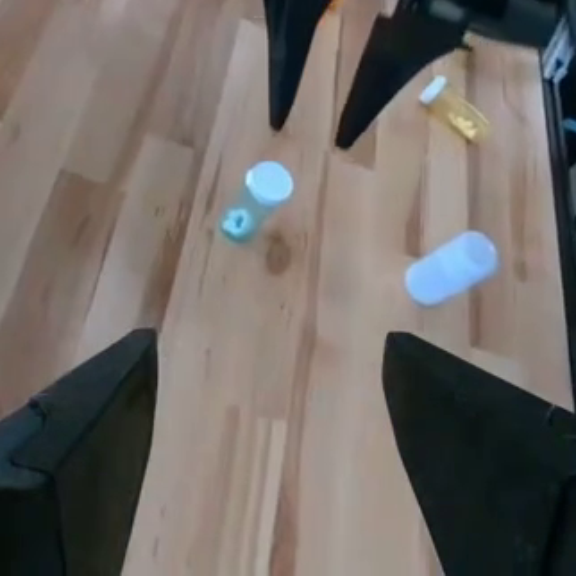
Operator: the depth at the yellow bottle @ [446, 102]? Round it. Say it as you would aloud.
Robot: Twenty inches.
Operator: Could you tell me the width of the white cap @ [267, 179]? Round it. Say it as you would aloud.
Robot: One inch.
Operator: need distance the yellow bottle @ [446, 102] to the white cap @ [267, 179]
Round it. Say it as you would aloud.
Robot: Ten inches.
